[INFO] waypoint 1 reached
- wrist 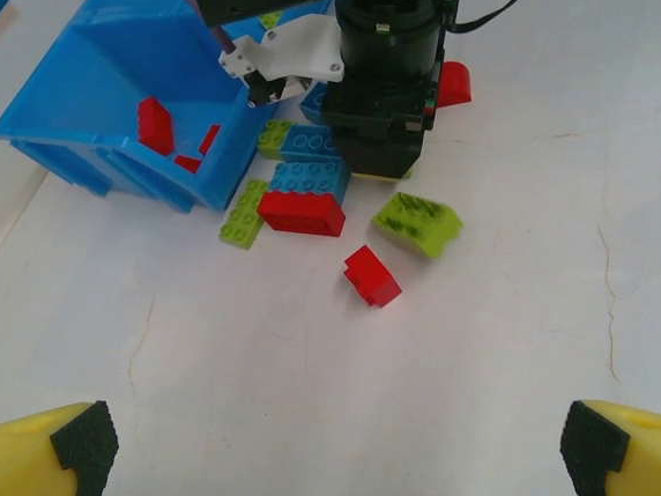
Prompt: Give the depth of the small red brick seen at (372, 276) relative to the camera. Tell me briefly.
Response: Estimated at 30.3 centimetres.

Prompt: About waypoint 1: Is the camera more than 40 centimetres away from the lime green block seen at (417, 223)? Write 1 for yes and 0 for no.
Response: 0

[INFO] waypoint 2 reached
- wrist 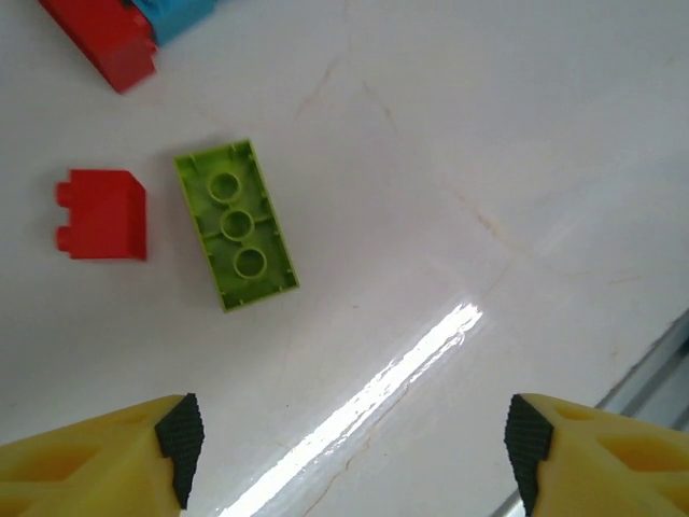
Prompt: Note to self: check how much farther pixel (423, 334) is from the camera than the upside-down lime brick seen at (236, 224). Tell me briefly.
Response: About 3.5 centimetres further away.

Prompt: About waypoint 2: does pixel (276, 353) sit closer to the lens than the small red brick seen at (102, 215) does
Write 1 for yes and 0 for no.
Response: 0

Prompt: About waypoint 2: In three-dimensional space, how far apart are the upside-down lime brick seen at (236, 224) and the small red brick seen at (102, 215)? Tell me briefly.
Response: 4.8 centimetres

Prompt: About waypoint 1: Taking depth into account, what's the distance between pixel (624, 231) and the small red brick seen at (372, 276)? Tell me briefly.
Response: Straight line: 16.0 centimetres.

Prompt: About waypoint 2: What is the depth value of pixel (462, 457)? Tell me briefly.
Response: Estimated at 20.8 centimetres.

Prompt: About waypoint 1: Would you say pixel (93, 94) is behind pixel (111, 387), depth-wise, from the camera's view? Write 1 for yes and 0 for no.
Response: 1

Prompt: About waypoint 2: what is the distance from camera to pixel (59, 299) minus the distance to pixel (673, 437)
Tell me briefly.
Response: Roughly 10.0 centimetres.

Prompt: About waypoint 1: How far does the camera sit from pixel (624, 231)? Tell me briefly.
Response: Its depth is about 28.4 centimetres.

